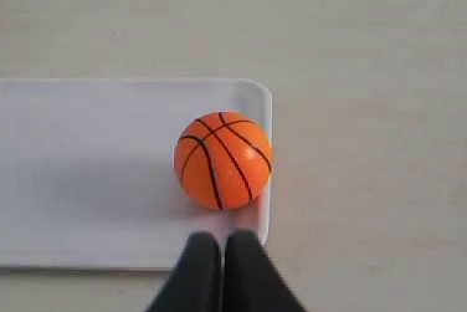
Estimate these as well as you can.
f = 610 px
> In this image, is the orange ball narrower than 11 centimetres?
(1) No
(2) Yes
2
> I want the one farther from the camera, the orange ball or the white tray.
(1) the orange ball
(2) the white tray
2
